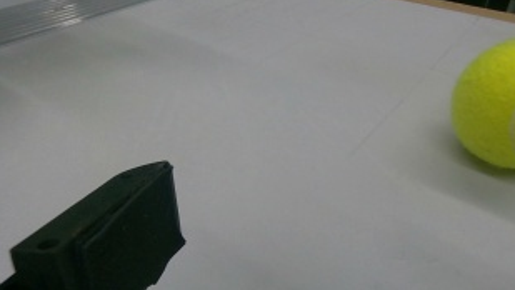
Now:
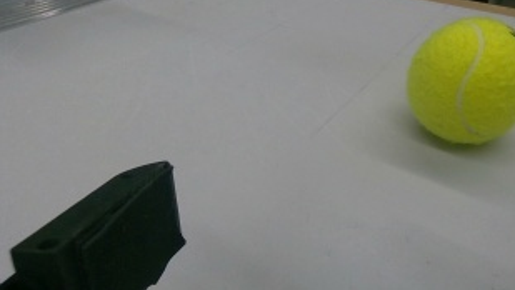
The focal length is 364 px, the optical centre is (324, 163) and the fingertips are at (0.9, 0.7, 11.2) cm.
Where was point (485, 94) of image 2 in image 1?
out of view
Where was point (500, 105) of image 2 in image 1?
out of view
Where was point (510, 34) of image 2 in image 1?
out of view
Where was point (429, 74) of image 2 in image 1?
[479, 96]
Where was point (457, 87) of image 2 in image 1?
[511, 112]
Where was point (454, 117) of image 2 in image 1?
[505, 142]
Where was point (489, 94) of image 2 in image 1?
out of view
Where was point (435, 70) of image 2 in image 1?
[487, 93]
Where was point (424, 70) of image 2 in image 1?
[473, 93]
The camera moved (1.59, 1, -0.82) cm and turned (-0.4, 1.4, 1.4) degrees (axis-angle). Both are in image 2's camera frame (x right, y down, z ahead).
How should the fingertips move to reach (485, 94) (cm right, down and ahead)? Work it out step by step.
Same point in image 1: out of view, so can't triangulate
Depth ≈ 16.8 cm
Right of the camera = (x − centre x) × depth / focal length = (485 − 324) × 16.8 / 364 = 7.4 cm
Down from the camera = (y − centre y) × depth / focal length = (94 − 163) × 16.8 / 364 = -3.2 cm
From the fingertips = (right, down, depth) − fingertips = (7.4, -3.2, 16.8) − (0.9, 0.7, 11.2) = (6.5, -3.9, 5.6) cm
Between the fingers? no
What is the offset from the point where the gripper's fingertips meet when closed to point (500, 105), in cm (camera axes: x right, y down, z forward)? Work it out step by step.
Same point in image 1: out of view, so can't triangulate
Depth ≈ 17.0 cm
Right of the camera = (x − centre x) × depth / focal length = (500 − 324) × 17.0 / 364 = 8.2 cm
Down from the camera = (y − centre y) × depth / focal length = (105 − 163) × 17.0 / 364 = -2.7 cm
From the fingertips = (right, down, depth) − fingertips = (8.2, -2.7, 17.0) − (0.9, 0.7, 11.2) = (7.3, -3.4, 5.8) cm
Between the fingers? no
